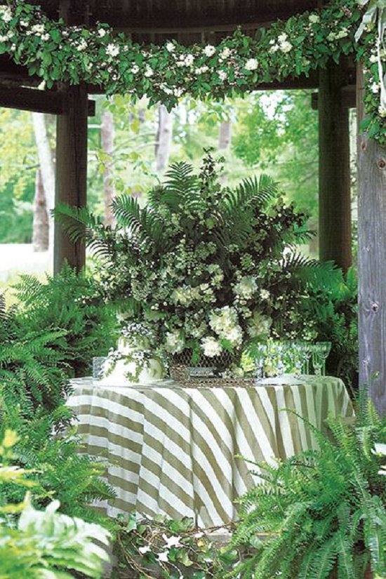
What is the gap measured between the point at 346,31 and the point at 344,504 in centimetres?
221

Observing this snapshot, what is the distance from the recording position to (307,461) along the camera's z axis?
3857 mm

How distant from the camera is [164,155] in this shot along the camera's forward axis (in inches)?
667

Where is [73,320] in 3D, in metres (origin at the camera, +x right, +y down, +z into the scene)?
(-0.62, 0.16, 5.16)

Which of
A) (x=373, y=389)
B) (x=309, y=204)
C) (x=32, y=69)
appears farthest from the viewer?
(x=309, y=204)

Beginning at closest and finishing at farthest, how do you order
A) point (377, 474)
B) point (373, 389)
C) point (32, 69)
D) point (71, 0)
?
point (377, 474) → point (373, 389) → point (32, 69) → point (71, 0)

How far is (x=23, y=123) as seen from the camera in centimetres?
1686

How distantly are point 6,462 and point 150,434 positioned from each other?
225 cm

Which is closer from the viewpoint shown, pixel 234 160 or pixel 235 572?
pixel 235 572

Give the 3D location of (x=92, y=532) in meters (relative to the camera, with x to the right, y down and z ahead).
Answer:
(-0.15, 0.37, 1.50)

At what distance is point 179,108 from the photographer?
17781 millimetres

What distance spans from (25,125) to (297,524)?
14685mm

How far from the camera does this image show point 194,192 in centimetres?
480

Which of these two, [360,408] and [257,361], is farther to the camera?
[257,361]

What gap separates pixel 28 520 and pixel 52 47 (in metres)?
3.52

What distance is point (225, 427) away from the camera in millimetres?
4156

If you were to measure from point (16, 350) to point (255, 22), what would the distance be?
368cm

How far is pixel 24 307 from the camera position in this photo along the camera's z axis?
5.45m

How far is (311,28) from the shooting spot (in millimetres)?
4430

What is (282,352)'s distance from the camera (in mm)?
4492

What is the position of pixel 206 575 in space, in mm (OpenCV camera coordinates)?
(55, 1157, 4012)

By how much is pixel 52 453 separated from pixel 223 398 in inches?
49.5

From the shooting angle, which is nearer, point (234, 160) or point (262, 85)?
point (262, 85)
